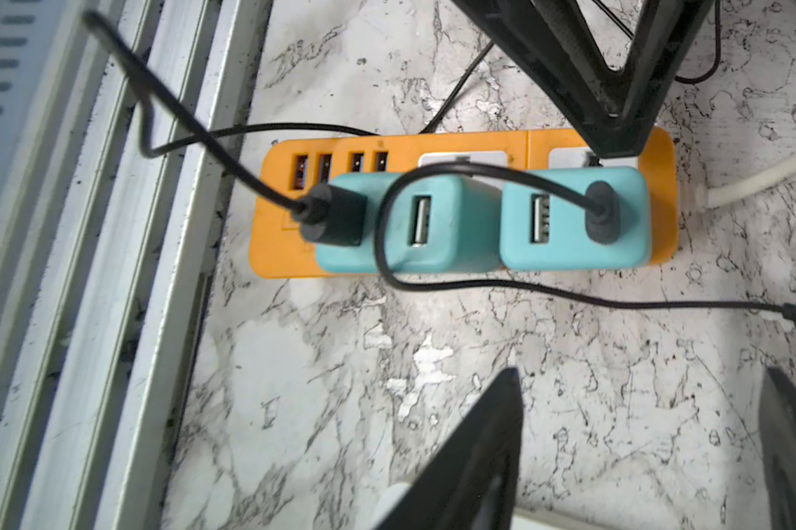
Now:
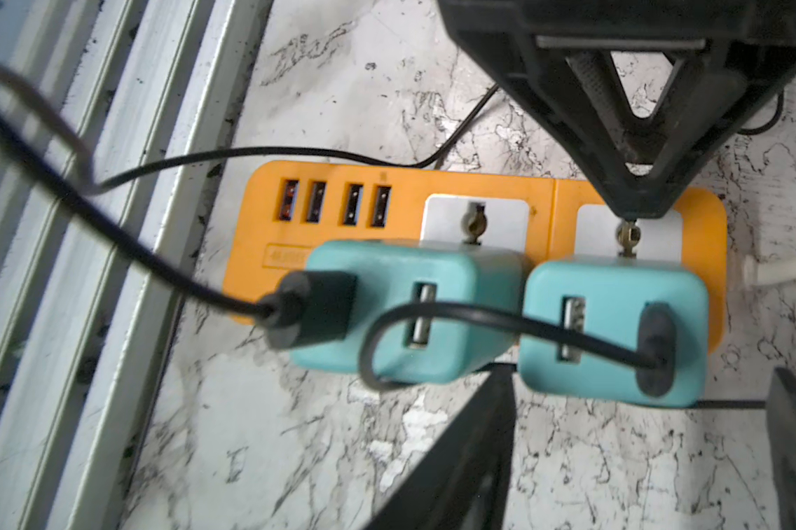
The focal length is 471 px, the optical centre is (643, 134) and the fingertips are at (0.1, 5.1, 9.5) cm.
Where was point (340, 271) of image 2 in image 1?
[354, 191]
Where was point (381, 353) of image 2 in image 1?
[390, 247]
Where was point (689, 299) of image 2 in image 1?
[631, 184]
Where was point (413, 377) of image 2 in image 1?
[418, 268]
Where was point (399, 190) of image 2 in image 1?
[394, 154]
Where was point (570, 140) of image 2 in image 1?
[547, 80]
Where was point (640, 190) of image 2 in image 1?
[615, 127]
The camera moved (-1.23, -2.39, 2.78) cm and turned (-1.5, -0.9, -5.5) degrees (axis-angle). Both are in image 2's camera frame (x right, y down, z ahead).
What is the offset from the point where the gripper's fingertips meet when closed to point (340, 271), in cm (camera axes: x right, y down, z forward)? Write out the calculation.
Match in image 1: (354, 191)
Lens distortion: small
Without the rotation = (354, 191) rotated by (1.5, 0.9, 5.5) degrees = (361, 151)
Disparity in y = 151 - 271 = -120 px
Pixels from centre = 151 - 134 = 17 px
Depth = (focal length * move down - pixels from centre * move ahead) / disparity = (471 * (-2.39) - 17 * 2.78) / (-120) = (-1125.69 - 47.26) / (-120) = -1172.95 / (-120) = 9.8 cm
Right of the camera ≈ -6.3 cm
Down from the camera ≈ 2.7 cm
From the fingertips = (right, down, depth) - fingertips = (-6.3, 2.7, 9.8) - (0.1, 5.1, 9.5) = (-6.4, -2.4, 0.3) cm
Between the fingers? no
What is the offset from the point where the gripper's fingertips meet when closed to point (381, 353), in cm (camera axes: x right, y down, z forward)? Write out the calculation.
Match in image 1: (390, 247)
Lens distortion: small
Without the rotation = (390, 247) rotated by (1.5, 0.9, 5.5) degrees = (392, 209)
Disparity in y = 209 - 353 = -144 px
Pixels from centre = 209 - 134 = 75 px
Depth = (focal length * move down - pixels from centre * move ahead) / disparity = (471 * (-2.39) - 75 * 2.78) / (-144) = (-1125.69 - 208.5) / (-144) = -1334.19 / (-144) = 9.3 cm
Right of the camera ≈ -5.2 cm
Down from the camera ≈ 4.1 cm
From the fingertips = (right, down, depth) - fingertips = (-5.2, 4.1, 9.3) - (0.1, 5.1, 9.5) = (-5.3, -1.0, -0.2) cm
Between the fingers? no
